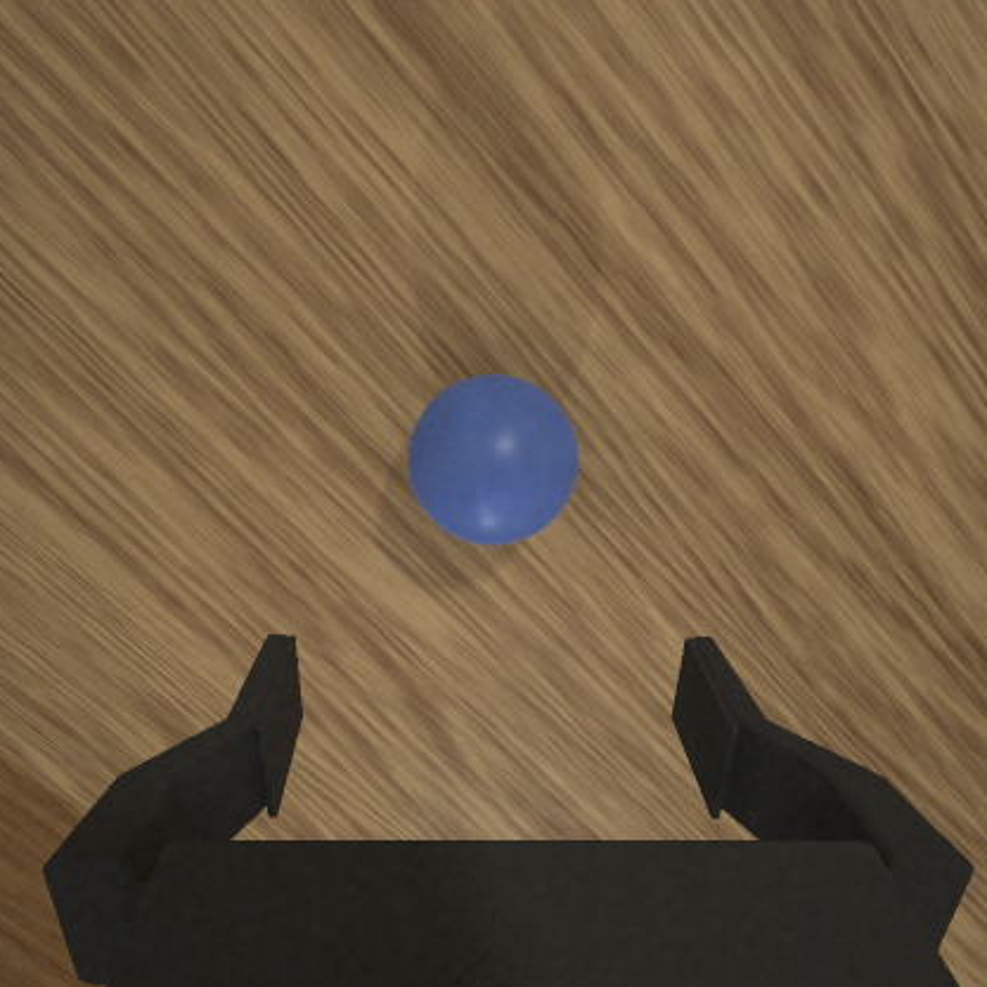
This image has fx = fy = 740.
1. Say which of the spot at pixel (557, 356) and the ball located at (493, 460) is closer to the gripper's fingertips.
That's the ball located at (493, 460).
2. Is the target, the spot at pixel (292, 214), left or right of where the fingers are?
The spot at pixel (292, 214)? left.
3. How far is the spot at pixel (292, 214) displaced vertically from the end effector's aim, in the end effector frame, in cm?
Nudge it 8.2 centimeters up.
4. What's the forward offset of the spot at pixel (292, 214) from the fingertips along the tool axis, in cm?
18.5 centimeters ahead.
